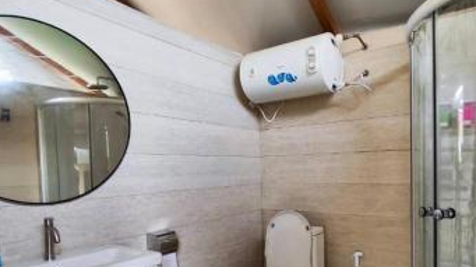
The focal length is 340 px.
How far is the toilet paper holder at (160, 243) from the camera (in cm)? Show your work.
Edge pixels: (146, 242), (179, 242)
Real span ≈ 18.6 cm
Apparent span = 179 - 146 = 33 px
Distance from the camera = focal length · real span / apparent span = 340 · 18.6 / 33 = 191.6 cm
